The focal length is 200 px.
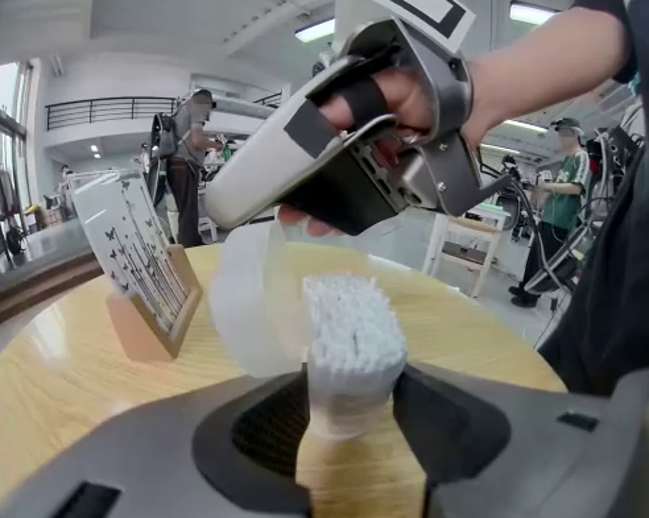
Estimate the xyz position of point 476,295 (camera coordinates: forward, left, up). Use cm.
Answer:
(147.5, -136.1, -32.7)

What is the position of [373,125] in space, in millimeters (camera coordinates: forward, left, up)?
(97, -26, 74)

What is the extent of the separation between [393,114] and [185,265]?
0.241 metres

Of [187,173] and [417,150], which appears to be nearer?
[417,150]

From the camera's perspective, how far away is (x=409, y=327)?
18.9cm

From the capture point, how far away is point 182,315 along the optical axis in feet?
0.543

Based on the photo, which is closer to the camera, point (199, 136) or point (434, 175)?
point (434, 175)

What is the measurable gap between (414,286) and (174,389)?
0.938ft

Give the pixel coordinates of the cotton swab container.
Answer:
(346, 351)

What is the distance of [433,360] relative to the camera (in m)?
0.149

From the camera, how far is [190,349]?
14.4 centimetres

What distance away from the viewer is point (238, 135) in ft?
8.580

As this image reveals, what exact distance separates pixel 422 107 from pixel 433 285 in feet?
0.783

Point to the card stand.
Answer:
[139,266]

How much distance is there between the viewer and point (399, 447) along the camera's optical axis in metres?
0.088

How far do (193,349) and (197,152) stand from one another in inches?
81.41

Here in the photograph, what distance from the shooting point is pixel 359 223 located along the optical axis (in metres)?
0.139

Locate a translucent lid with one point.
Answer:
(252, 298)

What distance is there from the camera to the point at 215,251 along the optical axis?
0.330 m

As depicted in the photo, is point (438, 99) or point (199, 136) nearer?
point (438, 99)
